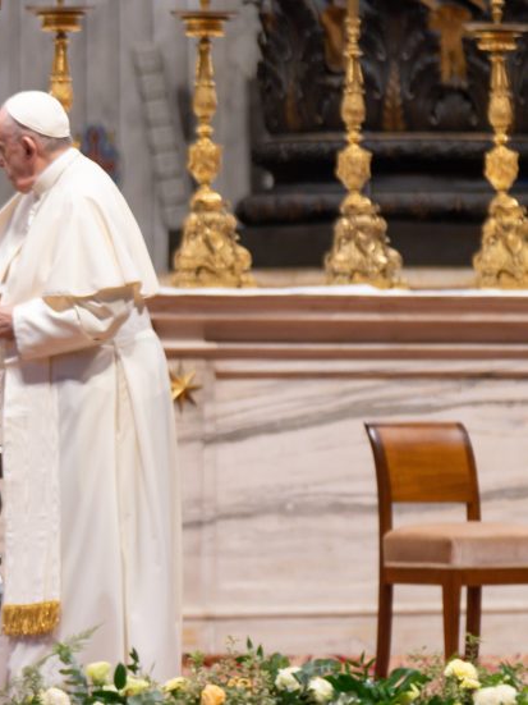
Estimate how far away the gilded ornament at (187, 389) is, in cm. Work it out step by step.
Endpoints: (182, 370), (182, 407)
Real size ≈ 11.9 cm
Size in the image = 407 − 370 = 37 px
Focal length ≈ 5570 px
Depth = focal length × real size / size in the image = 5570 × 11.9 / 37 = 1791.4 cm
